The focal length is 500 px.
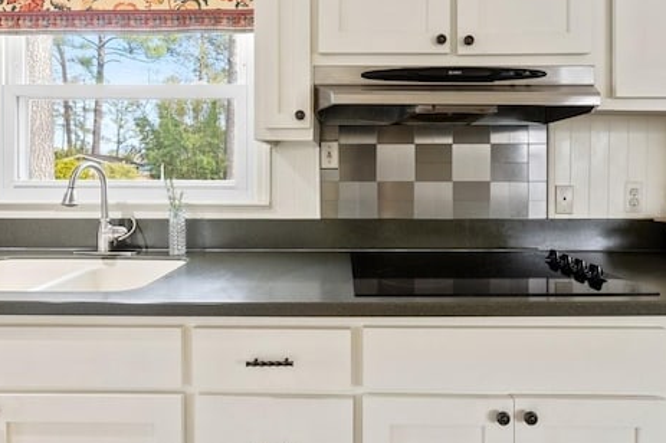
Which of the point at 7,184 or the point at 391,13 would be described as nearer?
the point at 391,13

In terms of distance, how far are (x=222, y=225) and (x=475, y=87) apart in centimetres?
102

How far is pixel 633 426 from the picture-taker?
3.93ft

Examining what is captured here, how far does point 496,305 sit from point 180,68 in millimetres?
1490

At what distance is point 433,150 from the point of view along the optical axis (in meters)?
1.86

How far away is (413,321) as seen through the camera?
3.94 feet

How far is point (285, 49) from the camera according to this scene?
1553mm

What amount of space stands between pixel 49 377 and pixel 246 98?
1163 millimetres

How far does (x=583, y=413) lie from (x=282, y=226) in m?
1.13

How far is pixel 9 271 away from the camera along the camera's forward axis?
1.80 metres

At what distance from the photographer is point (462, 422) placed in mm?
1205

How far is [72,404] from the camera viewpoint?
3.99 ft

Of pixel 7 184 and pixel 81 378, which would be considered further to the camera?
pixel 7 184

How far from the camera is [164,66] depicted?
6.47ft

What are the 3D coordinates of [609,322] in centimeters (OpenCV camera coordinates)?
(65, 24, 120)

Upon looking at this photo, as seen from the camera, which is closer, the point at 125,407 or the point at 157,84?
the point at 125,407

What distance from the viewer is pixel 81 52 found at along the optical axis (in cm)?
197

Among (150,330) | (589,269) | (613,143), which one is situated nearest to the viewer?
(150,330)

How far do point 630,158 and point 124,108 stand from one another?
6.35 ft

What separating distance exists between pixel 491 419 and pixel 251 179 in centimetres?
118

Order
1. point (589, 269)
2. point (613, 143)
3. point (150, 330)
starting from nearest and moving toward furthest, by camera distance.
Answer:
point (150, 330) < point (589, 269) < point (613, 143)

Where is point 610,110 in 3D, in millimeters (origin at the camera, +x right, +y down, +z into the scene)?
(872, -351, 1566)

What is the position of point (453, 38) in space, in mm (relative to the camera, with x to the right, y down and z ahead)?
(374, -567, 1540)
